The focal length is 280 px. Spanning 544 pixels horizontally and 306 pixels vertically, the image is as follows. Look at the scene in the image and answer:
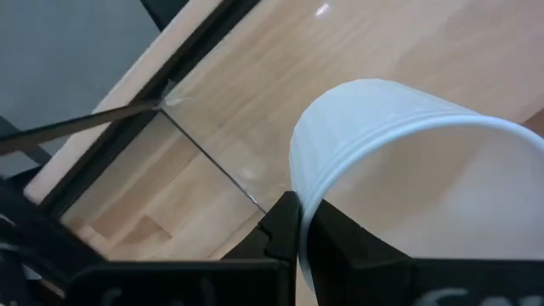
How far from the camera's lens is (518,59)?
196mm

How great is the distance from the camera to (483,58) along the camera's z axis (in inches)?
7.72

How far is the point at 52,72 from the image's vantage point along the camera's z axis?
1.019m

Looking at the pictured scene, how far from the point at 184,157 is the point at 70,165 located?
10.4 centimetres

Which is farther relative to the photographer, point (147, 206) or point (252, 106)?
point (147, 206)

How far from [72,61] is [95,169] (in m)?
1.007

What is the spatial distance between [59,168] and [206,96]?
167mm

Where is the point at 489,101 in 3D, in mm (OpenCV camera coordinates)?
(162, -41, 205)

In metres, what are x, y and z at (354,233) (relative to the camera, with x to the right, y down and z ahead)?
(0.021, 0.020, 0.071)

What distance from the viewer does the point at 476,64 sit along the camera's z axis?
19.7cm

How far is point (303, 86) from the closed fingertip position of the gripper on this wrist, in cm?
11.7

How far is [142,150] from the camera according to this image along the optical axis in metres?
0.262

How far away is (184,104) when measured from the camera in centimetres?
20.8

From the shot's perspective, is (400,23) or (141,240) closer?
(400,23)

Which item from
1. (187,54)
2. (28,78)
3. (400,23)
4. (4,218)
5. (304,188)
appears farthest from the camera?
(28,78)

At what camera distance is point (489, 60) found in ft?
0.645

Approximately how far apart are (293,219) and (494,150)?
0.097 meters

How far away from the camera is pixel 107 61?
1.003m

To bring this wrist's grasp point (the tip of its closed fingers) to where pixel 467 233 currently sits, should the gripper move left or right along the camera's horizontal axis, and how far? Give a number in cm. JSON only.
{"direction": "right", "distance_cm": 8.4}

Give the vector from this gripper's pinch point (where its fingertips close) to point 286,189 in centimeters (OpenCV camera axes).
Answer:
(0.0, 0.8, 11.6)

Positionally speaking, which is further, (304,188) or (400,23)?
(400,23)

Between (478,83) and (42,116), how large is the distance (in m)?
1.376

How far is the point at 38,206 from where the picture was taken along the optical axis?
26.8cm

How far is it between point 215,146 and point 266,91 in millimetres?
59

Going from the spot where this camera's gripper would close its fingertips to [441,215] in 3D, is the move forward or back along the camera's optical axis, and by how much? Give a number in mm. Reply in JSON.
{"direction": "forward", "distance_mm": 30}

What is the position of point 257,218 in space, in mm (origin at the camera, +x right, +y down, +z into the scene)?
(-18, 65, 284)

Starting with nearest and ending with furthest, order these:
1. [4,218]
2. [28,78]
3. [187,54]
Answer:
1. [187,54]
2. [4,218]
3. [28,78]
